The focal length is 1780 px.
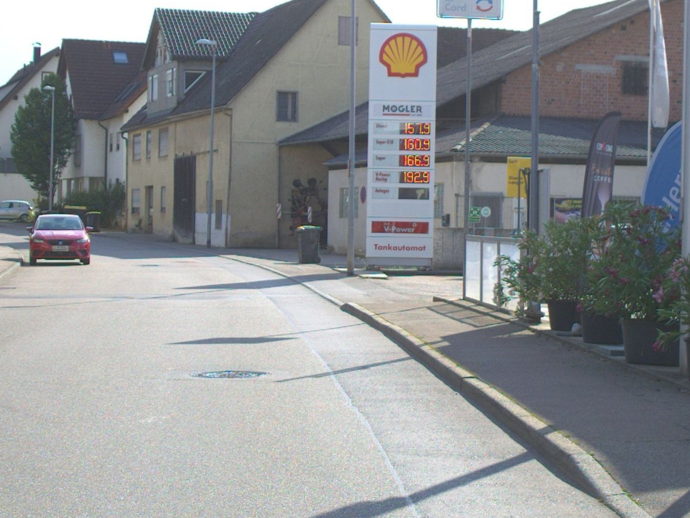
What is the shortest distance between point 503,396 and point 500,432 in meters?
1.46

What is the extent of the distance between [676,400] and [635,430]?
6.14 feet

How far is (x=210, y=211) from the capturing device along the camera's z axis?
77.4 metres

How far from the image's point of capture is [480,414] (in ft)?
44.9

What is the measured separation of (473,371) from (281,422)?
11.6 feet

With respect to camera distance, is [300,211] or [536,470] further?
[300,211]

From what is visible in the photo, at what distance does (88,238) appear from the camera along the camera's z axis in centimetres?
5070

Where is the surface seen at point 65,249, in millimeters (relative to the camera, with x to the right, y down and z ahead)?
(-7974, -261, 50649)

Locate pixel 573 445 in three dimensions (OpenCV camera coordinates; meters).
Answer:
(1.40, 1.14, 11.03)

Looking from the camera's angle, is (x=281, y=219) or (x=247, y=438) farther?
(x=281, y=219)

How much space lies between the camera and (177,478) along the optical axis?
34.2 ft

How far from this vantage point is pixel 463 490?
1003cm

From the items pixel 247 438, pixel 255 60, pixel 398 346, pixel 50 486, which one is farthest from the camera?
pixel 255 60

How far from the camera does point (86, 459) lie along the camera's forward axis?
11156 millimetres

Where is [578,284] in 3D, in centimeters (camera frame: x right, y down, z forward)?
(266, 29, 2038)

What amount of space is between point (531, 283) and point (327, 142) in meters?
52.2

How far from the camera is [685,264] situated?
15.7 m

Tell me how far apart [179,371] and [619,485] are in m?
7.86

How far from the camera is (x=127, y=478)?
33.7ft

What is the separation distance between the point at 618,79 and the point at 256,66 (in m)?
19.4

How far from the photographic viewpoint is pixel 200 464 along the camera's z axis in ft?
35.9

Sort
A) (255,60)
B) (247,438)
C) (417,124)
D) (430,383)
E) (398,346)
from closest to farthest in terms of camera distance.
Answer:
(247,438)
(430,383)
(398,346)
(417,124)
(255,60)

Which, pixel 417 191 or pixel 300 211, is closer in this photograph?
pixel 417 191
